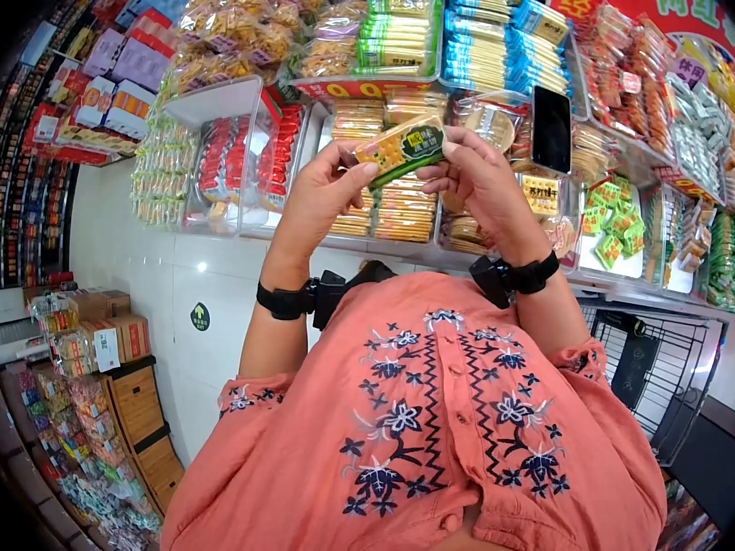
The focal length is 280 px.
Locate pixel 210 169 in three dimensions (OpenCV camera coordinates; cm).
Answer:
(-38.0, -25.4, 57.2)

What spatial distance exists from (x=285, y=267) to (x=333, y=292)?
6.6cm

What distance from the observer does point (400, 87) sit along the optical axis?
1.408 feet

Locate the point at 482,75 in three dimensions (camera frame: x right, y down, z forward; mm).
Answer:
(198, -352, 373)

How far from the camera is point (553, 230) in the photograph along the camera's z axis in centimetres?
42.4

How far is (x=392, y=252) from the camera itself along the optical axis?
64.5 cm

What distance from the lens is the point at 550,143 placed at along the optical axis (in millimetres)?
342

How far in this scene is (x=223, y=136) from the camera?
21.54 inches

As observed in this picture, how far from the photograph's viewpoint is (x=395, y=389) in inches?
7.79

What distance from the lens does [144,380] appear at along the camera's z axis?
149.5cm

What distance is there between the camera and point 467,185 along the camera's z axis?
12.32 inches

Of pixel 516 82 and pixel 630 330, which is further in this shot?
pixel 630 330

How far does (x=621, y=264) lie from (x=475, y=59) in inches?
22.16

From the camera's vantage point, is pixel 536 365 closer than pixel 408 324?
Yes

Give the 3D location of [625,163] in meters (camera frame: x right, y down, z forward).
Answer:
(0.653, -0.287, 0.445)

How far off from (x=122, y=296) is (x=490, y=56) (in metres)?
2.604

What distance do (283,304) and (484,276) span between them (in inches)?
9.28

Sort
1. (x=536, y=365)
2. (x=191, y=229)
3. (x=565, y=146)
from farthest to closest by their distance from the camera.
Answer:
1. (x=191, y=229)
2. (x=565, y=146)
3. (x=536, y=365)

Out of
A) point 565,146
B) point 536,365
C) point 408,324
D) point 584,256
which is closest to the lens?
point 536,365

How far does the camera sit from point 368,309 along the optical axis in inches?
11.81

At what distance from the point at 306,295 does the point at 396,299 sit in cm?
10.5

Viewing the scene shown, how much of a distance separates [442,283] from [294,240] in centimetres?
18.6

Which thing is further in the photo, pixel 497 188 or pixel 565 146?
pixel 565 146
